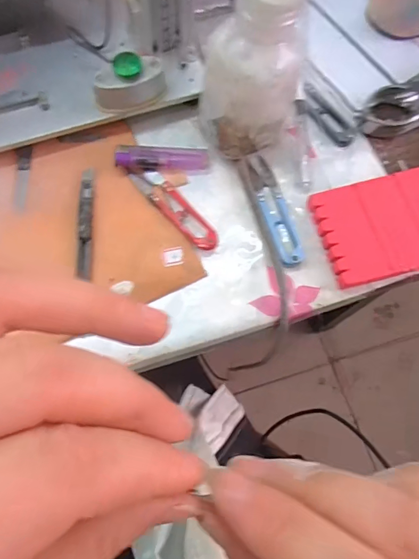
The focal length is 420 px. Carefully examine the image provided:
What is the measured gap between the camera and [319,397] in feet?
3.138

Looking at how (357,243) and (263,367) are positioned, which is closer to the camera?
(357,243)

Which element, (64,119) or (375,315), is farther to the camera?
(375,315)

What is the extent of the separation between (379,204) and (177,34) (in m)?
0.220

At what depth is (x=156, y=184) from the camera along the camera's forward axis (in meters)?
0.348

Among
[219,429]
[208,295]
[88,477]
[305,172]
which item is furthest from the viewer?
[219,429]

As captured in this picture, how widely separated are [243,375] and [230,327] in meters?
0.679

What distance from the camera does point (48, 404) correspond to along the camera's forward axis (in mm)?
84

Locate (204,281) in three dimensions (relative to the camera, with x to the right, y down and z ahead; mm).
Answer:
(-4, 2, 326)

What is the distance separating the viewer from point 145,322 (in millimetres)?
114

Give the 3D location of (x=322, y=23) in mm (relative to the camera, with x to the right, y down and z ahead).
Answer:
(107, -243, 415)

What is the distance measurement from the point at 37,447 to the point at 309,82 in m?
0.397

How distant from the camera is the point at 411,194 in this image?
0.344 meters

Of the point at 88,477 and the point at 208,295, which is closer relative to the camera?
the point at 88,477

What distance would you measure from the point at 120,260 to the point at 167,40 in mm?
196

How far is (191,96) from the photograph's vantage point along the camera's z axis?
1.173ft

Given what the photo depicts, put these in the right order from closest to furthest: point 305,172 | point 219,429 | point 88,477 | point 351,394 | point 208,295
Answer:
point 88,477 → point 208,295 → point 305,172 → point 219,429 → point 351,394

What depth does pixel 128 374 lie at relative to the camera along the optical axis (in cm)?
10.0

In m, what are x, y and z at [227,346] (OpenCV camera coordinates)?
(0.041, 0.155, 0.965)

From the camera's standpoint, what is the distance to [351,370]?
95.9 centimetres

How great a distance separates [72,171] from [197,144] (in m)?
0.110

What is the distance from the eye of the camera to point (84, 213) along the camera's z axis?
33.2 centimetres

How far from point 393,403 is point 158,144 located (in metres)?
0.837
